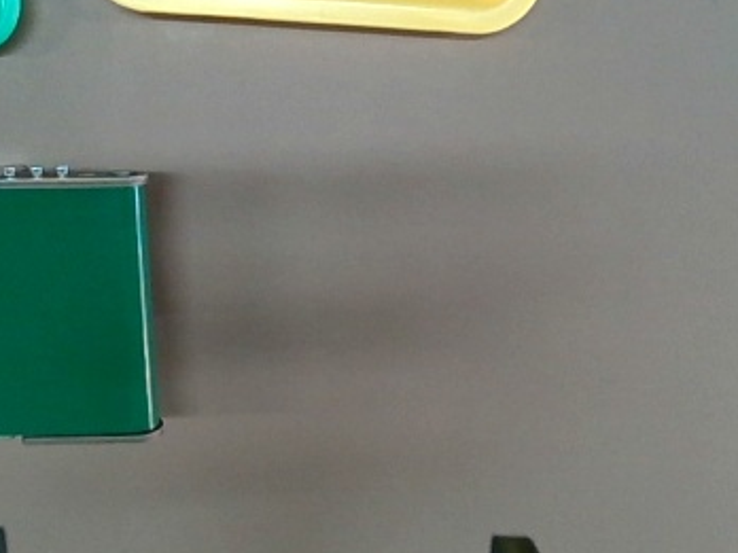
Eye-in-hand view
farther item, point <599, 420> vs point <37, 58>	point <599, 420>
depth to point <624, 390>	0.59 m
measured depth of point <637, 359>	0.58 m
point <560, 479> depth	0.61 m
camera depth of point <444, 191>	0.53 m
point <461, 547> camera range	0.61 m
spatial distance point <637, 359> to point <444, 191>	0.18 m
